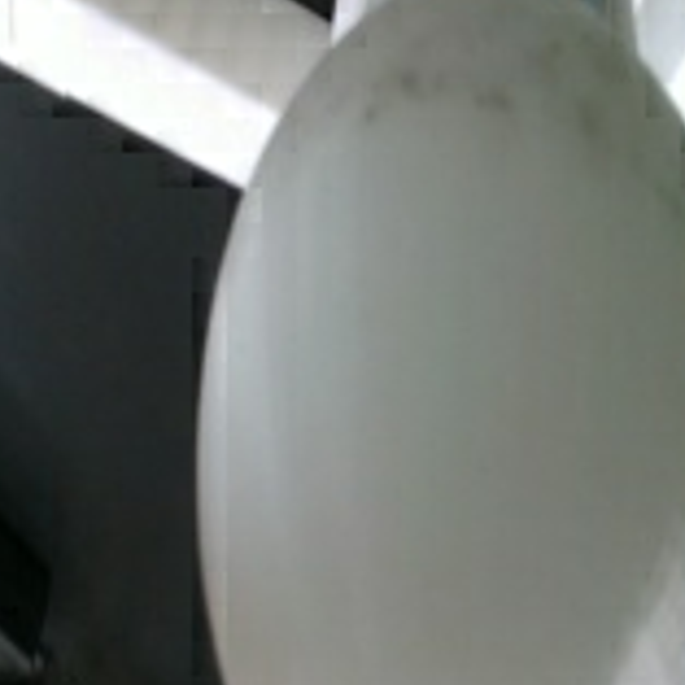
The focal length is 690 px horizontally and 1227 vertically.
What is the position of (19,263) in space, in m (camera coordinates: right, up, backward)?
(-0.127, 0.017, -0.272)

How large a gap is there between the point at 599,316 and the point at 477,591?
1.8cm

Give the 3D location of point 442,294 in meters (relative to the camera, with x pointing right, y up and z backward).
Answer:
(0.009, 0.002, -0.063)

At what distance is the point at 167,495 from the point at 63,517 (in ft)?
0.198

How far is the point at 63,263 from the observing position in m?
0.269

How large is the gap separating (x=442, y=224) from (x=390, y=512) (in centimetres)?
1.6

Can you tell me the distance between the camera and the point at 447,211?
6.3 centimetres

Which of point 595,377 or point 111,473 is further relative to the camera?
point 111,473

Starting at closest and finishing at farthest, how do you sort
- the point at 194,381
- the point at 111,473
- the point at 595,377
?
the point at 595,377
the point at 194,381
the point at 111,473

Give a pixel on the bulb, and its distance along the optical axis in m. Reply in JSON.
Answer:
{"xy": [477, 442], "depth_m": 0.062}

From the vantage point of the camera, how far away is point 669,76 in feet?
0.575

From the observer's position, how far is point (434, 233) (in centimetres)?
6.3

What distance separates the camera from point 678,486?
6.4 cm

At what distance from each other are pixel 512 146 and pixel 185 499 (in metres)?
0.290

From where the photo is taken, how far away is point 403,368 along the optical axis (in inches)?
2.47

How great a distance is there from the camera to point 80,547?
1.190 feet

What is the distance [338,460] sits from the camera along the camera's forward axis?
0.211 ft

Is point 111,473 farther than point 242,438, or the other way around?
point 111,473
